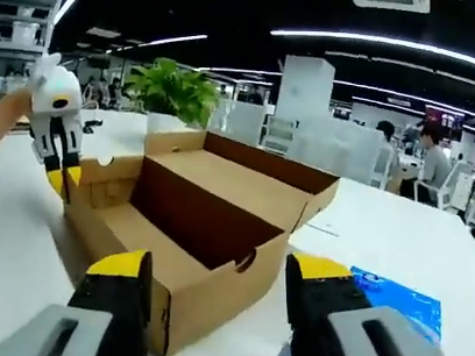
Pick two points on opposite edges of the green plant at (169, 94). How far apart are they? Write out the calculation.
True size ≈ 17.8 cm
Endpoints: (162, 112), (182, 68)
Apparent size = √((182 - 162)² + (112 - 68)²) = 48 px
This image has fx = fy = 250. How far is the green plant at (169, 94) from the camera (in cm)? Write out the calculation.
Depth = focal length · true size / apparent size = 250 · 17.8 / 48 = 92.7 cm
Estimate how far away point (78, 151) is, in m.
0.32
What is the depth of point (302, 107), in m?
5.25
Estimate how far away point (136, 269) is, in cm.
8.9
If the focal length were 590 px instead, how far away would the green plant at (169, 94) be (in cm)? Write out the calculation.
Depth = focal length · true size / apparent size = 590 · 17.8 / 48 = 218.8 cm
